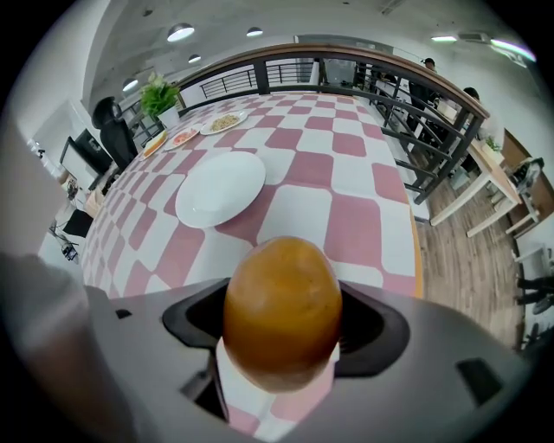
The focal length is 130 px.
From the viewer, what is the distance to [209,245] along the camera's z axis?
0.146m

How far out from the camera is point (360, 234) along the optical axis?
0.130 meters

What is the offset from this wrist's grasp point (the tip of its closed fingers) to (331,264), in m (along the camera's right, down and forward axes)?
(0.057, -0.007, 0.013)

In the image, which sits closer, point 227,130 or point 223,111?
point 227,130

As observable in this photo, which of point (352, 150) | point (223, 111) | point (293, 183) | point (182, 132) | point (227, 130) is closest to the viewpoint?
point (293, 183)

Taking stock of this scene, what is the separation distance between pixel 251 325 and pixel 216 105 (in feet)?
2.849

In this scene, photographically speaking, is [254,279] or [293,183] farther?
[293,183]

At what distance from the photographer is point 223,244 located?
0.473ft

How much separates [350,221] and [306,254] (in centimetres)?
8.4

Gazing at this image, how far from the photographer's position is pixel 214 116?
1.360ft

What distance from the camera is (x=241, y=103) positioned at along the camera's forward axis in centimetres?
45.7

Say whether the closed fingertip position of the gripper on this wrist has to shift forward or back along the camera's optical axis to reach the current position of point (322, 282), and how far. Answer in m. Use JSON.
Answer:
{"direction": "back", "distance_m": 0.031}

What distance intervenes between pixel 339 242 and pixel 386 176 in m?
0.145

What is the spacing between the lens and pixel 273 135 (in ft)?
0.829

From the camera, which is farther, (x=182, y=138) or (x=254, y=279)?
(x=182, y=138)

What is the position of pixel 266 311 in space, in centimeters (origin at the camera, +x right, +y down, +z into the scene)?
(-0.8, 5.3, 6.3)

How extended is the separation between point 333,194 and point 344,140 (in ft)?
0.486

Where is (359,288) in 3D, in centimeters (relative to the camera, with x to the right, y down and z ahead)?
(5.8, 5.2, 7.9)

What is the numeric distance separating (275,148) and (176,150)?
32.8 centimetres

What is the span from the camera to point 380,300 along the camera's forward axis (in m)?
0.059

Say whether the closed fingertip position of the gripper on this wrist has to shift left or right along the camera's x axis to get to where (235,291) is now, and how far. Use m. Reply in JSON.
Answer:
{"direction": "left", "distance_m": 0.023}

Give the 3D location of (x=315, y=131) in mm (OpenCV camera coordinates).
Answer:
(76, -185, 244)

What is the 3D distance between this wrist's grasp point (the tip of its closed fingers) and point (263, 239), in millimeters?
47

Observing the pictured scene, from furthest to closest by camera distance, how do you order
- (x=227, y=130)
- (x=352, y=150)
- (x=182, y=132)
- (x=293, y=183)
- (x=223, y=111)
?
(x=223, y=111), (x=182, y=132), (x=227, y=130), (x=352, y=150), (x=293, y=183)

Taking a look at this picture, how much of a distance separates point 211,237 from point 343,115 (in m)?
0.429

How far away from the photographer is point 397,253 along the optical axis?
0.112m

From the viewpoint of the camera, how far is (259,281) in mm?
72
